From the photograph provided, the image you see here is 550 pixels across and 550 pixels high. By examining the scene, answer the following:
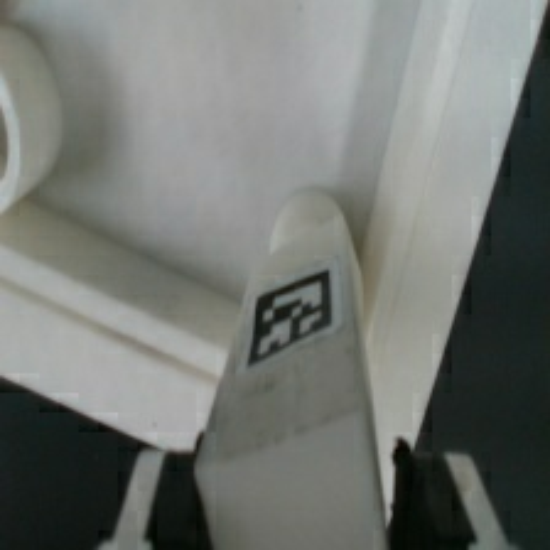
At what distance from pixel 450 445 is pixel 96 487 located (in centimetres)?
16.2

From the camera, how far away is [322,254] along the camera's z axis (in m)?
0.100

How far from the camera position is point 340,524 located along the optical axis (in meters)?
0.070

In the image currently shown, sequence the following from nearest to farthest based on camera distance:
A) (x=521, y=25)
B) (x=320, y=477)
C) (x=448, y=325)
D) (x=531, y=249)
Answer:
1. (x=320, y=477)
2. (x=521, y=25)
3. (x=448, y=325)
4. (x=531, y=249)

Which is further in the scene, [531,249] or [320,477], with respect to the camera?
[531,249]

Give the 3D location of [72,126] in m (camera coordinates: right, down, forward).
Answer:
(-0.076, -0.030, 0.143)

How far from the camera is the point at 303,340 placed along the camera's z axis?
8.0 centimetres

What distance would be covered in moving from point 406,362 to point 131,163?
0.108m

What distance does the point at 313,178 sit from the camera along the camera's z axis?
14.8 cm

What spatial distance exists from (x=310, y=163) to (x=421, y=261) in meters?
0.045

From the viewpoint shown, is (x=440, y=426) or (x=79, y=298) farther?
(x=440, y=426)

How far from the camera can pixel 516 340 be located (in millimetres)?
163

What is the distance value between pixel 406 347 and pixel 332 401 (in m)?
0.071

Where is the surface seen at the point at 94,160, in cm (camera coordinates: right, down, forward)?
(-6.9, -2.3, 14.5)

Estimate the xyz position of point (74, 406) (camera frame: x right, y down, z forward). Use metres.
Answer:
(-0.072, 0.027, 0.137)

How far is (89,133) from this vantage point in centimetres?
14.3

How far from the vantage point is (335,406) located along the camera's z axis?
7.0 cm

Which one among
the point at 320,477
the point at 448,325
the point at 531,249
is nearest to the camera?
the point at 320,477

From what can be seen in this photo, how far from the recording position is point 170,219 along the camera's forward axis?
0.150 m

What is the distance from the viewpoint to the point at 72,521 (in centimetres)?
18.5

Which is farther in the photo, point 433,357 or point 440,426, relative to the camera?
point 440,426

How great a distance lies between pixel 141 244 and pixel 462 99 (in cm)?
11.6

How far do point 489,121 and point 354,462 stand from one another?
8.4cm
